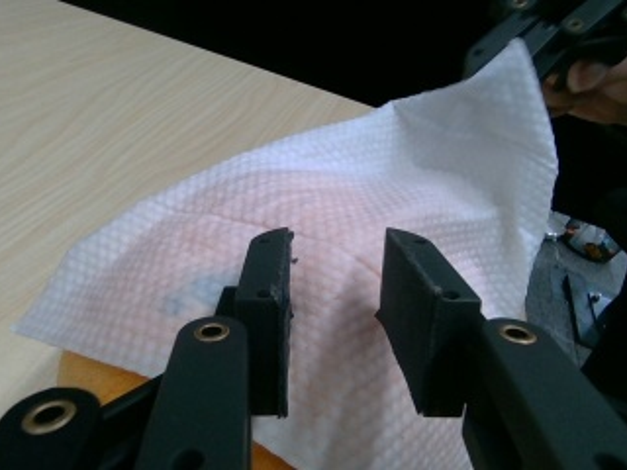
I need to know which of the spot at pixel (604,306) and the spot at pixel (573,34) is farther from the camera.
The spot at pixel (604,306).
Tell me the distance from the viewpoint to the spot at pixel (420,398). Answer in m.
Roughly 0.079 metres.
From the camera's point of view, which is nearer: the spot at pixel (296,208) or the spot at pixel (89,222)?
The spot at pixel (296,208).
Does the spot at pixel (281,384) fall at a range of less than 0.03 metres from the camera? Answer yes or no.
No.
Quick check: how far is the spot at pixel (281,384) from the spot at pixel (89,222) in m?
Roughly 0.216 metres.
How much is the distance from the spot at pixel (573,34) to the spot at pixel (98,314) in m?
Roughly 0.194 metres.
